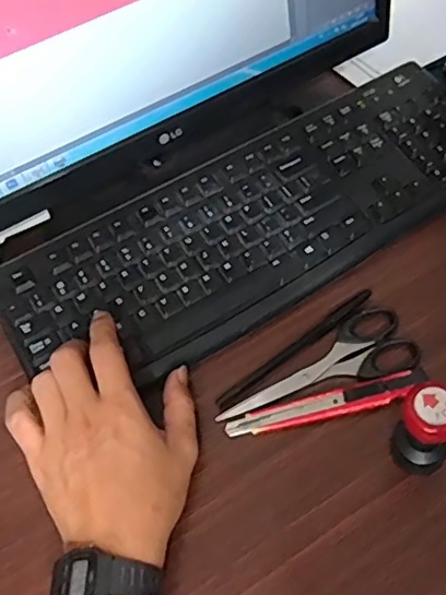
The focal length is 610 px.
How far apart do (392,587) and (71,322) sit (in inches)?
11.45

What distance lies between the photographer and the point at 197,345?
0.463 m

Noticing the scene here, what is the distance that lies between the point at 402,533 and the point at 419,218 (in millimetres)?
253

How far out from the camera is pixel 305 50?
1.645 feet

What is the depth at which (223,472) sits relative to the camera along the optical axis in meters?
0.420

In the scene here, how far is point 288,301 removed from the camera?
0.478 metres

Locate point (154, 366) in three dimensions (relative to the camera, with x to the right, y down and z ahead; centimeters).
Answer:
(-5.0, 5.1, 45.3)

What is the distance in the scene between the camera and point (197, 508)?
1.344 ft

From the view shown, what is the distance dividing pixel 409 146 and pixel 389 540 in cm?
33.2

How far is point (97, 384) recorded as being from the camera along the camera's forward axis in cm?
39.5

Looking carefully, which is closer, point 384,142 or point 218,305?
point 218,305

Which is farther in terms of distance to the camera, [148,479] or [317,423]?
[317,423]

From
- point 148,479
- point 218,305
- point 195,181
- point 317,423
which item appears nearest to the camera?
point 148,479

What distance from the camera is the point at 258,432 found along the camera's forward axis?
0.430 meters

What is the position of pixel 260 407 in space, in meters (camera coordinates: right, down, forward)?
(0.027, 0.079, 0.439)

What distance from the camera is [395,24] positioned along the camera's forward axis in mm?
815

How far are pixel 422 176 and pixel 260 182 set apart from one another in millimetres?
140

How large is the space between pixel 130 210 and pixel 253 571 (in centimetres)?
29.8

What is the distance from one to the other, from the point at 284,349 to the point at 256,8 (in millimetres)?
258

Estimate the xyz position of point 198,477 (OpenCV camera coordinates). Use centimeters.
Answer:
(-1.7, 12.4, 42.2)

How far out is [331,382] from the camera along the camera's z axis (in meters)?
0.440

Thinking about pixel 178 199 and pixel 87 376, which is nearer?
pixel 87 376

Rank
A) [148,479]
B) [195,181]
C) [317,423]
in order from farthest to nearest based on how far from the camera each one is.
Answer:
[195,181] > [317,423] > [148,479]
